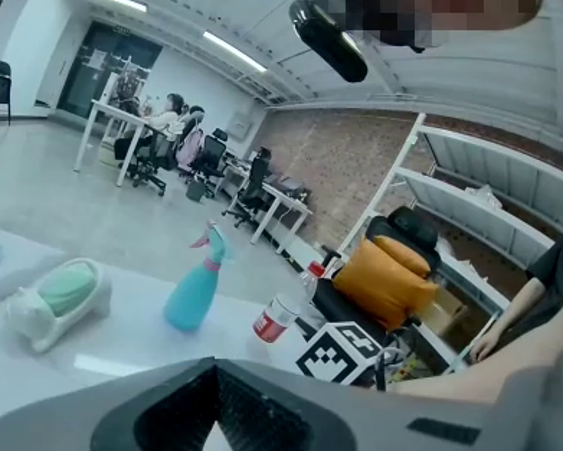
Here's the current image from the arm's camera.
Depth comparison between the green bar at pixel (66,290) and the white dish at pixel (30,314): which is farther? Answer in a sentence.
It's the green bar.
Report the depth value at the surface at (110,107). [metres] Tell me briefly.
1.53 m or so.
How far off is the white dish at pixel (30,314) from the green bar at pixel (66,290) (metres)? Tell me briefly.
About 0.06 m, straight-line.
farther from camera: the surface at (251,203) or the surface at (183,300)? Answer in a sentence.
The surface at (251,203) is the more distant one.
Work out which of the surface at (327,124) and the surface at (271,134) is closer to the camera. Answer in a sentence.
That's the surface at (327,124).
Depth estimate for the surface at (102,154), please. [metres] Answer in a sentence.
It's about 2.31 m away.
